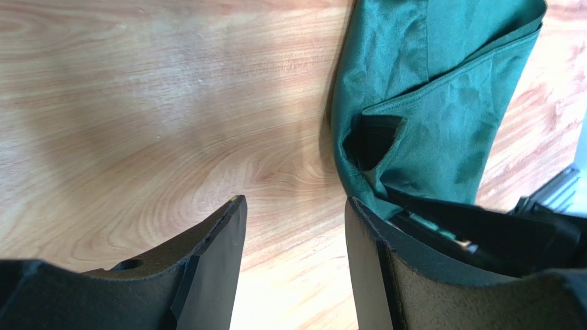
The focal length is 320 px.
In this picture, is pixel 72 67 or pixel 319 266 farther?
pixel 319 266

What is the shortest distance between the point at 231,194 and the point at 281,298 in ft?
0.293

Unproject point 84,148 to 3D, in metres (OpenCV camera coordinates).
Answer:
(-0.083, -0.007, 0.129)

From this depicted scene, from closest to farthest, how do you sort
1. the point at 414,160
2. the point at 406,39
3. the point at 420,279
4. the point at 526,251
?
the point at 420,279
the point at 526,251
the point at 406,39
the point at 414,160

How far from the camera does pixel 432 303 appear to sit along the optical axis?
2.14 inches

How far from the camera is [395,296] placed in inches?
2.94

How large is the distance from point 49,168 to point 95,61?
45mm

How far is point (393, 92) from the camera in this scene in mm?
232

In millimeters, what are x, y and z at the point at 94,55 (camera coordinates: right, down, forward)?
(-76, -42, 123)

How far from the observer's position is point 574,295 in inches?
1.23

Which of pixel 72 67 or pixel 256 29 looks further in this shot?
pixel 256 29

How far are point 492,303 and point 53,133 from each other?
0.145m

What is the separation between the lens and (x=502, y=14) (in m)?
0.294

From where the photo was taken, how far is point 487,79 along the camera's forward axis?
309 mm

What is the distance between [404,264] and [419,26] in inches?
8.34

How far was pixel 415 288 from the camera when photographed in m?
0.062

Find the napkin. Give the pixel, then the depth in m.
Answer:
[437, 95], 0.266 m

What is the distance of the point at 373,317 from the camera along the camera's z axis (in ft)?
0.309
